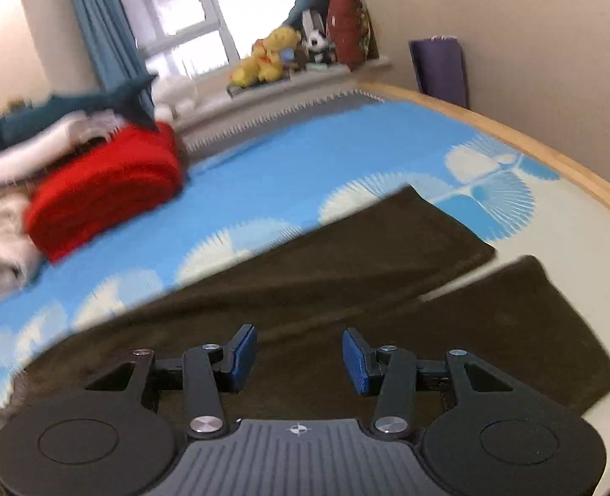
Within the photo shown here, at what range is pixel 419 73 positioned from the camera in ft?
3.509

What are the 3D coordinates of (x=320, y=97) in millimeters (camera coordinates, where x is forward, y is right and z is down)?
(1283, 70, -671)

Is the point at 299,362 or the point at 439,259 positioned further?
the point at 439,259

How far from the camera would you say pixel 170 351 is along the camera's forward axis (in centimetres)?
43.0

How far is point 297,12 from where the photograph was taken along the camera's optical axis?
136.0 cm

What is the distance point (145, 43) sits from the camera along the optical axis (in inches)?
61.60

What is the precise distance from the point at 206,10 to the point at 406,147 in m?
1.800

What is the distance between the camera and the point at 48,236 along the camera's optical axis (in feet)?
2.578

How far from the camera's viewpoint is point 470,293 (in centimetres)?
36.9

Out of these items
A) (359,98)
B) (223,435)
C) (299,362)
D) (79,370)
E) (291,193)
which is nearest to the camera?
(223,435)

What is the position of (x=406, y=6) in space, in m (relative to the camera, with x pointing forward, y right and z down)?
(1.061, 0.460, -1.101)

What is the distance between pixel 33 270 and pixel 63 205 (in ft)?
1.010

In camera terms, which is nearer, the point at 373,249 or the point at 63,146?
the point at 373,249

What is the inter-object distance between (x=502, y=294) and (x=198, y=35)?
7.190 feet

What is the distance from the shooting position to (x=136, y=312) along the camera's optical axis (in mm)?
501

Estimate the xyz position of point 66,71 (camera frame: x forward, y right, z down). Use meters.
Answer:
(1.047, -1.194, -0.909)

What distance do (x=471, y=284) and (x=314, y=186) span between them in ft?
1.430

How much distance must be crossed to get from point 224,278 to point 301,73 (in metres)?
1.177

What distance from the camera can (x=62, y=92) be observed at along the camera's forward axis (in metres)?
1.016

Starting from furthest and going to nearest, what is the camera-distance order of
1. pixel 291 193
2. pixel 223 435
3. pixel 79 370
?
pixel 291 193 → pixel 79 370 → pixel 223 435

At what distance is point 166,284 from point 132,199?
0.420 meters

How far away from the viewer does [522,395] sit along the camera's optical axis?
0.058 m

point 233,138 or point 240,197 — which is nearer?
point 240,197
